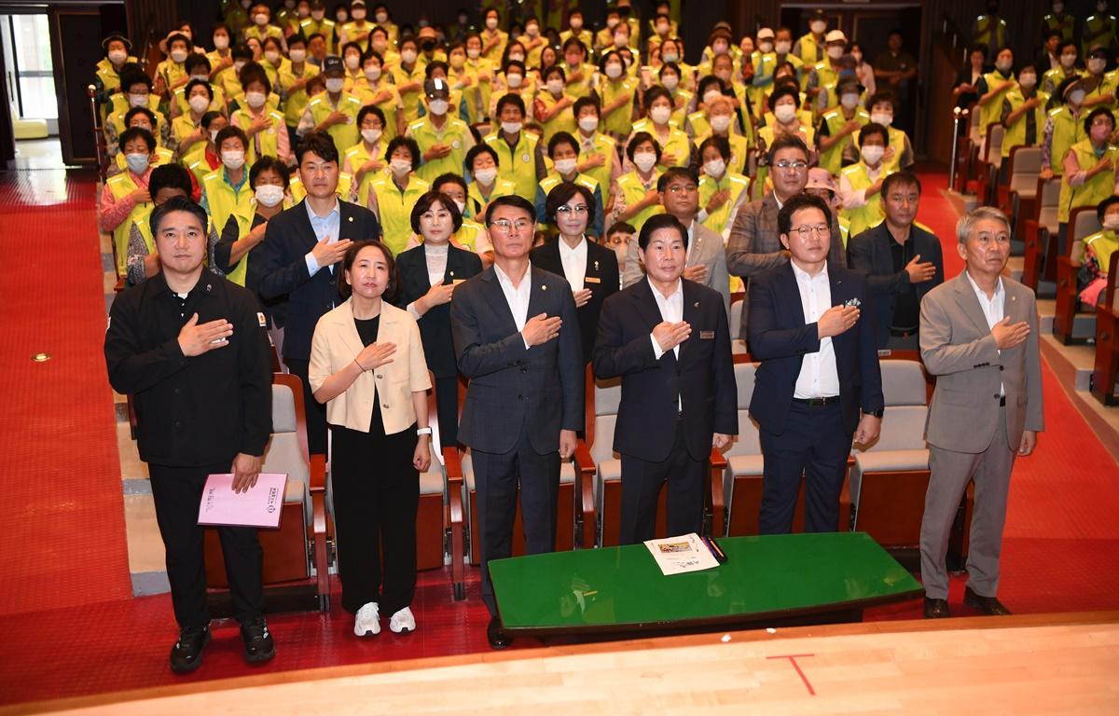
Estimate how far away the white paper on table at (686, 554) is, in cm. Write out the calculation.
Edge pixels: (644, 543), (719, 566)
True span ≈ 26.6 cm
Span in pixels = sqrt((719 - 644)^2 + (566 - 543)^2) = 78 px
Focal length ≈ 1090 px
Depth = focal length * true span / span in pixels = 1090 * 26.6 / 78 = 371.7 cm
